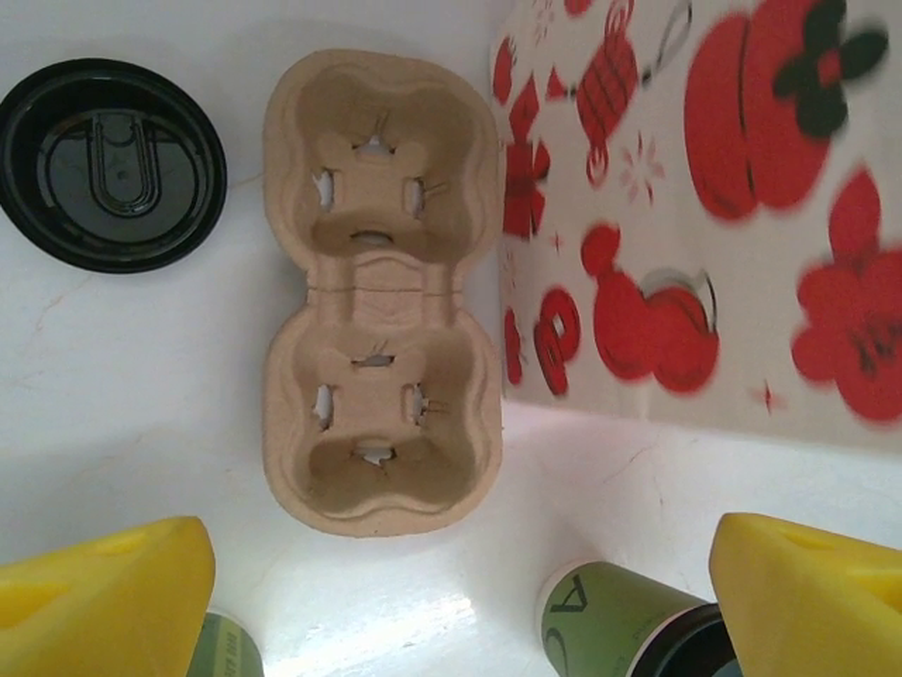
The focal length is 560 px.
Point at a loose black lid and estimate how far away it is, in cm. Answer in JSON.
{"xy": [113, 162], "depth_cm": 24.9}
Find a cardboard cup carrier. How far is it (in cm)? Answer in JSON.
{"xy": [384, 296], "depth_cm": 24.5}
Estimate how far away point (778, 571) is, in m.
0.076
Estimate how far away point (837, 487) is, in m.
0.389
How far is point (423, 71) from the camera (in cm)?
25.2
